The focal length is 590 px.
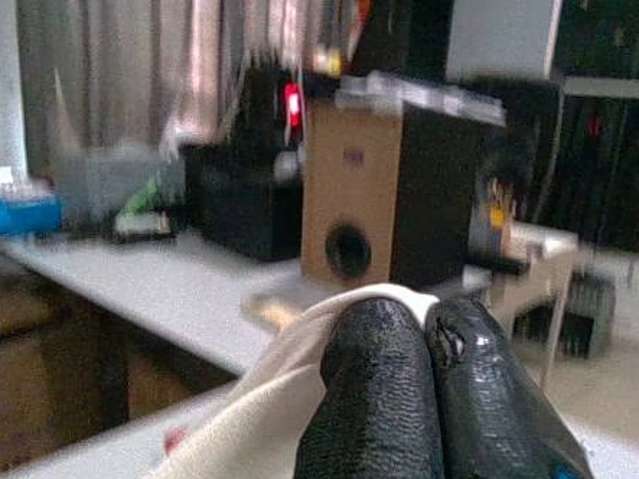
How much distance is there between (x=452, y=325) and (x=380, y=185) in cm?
88.1

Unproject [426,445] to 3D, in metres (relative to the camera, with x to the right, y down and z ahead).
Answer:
(0.011, 0.022, 0.060)

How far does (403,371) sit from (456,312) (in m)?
0.022

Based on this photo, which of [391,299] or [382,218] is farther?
[382,218]

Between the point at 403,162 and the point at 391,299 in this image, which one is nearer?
the point at 391,299

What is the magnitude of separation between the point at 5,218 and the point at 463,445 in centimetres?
120.7

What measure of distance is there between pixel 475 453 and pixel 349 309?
0.130 feet

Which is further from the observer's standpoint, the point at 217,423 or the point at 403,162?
the point at 403,162

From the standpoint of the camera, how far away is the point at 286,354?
104mm

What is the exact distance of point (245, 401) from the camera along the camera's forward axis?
99 mm

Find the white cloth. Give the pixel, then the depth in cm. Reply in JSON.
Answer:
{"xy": [264, 406], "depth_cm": 9.8}

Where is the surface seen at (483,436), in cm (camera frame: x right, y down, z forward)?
(1.7, 2.1, 6.0)

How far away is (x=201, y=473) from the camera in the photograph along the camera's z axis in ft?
0.321

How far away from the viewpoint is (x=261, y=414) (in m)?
0.097

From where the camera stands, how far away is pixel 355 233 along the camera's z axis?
3.292ft

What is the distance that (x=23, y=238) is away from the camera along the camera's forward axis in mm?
1157

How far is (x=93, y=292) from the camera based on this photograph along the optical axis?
93.0cm

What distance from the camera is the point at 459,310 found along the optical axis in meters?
0.089
